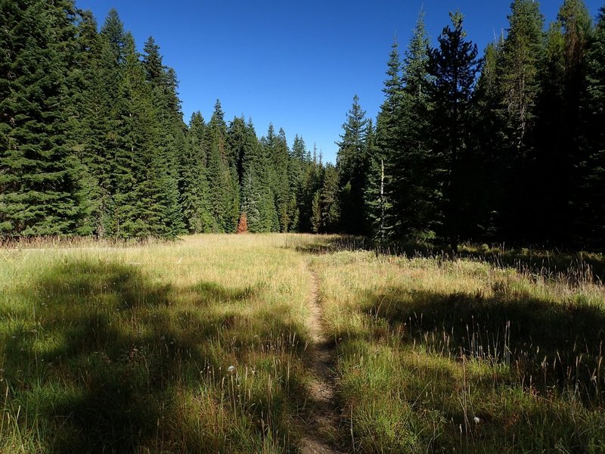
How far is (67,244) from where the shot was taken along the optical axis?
11461 millimetres

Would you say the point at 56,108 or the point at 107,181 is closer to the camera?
the point at 56,108

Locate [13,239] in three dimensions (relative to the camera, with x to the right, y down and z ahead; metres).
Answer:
(-13.76, 0.59, 13.05)

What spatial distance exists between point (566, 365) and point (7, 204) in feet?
66.4

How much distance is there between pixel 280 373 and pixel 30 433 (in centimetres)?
219

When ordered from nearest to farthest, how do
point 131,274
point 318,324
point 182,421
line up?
1. point 182,421
2. point 318,324
3. point 131,274

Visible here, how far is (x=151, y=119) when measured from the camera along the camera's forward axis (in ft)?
88.2

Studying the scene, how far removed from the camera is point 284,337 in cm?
434

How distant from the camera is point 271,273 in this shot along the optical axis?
9.08m

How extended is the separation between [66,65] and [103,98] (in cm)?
492

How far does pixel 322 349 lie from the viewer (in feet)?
14.8

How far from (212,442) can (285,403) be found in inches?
33.3

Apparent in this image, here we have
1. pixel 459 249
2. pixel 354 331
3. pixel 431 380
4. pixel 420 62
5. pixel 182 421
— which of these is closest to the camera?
pixel 182 421

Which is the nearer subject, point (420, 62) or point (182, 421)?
point (182, 421)

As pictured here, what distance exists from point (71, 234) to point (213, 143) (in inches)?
1763

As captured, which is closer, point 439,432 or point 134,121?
point 439,432

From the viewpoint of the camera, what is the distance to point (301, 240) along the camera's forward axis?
84.3ft

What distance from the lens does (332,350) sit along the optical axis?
4438mm

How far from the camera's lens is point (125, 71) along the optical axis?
90.0 feet

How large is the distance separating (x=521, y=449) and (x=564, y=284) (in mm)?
6558

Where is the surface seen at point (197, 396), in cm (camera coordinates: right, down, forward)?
(-105, 169, 273)

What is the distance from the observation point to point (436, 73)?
12797 mm

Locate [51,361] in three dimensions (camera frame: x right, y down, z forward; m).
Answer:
(-2.93, 1.56, 3.19)
